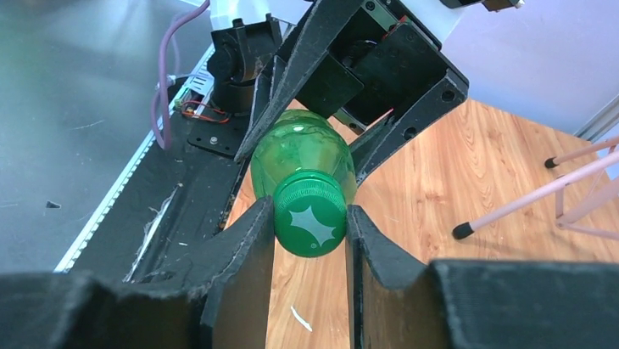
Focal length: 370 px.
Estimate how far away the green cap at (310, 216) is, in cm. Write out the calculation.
Real size ≈ 3.4 cm
Endpoints: (309, 170), (311, 256)
Apparent size = √((311 − 309)² + (256 − 170)²) = 86 px
Depth = focal length × real size / apparent size = 370 × 3.4 / 86 = 14.6 cm
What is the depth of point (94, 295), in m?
0.039
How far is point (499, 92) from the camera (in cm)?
81.0
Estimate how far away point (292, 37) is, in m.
0.229
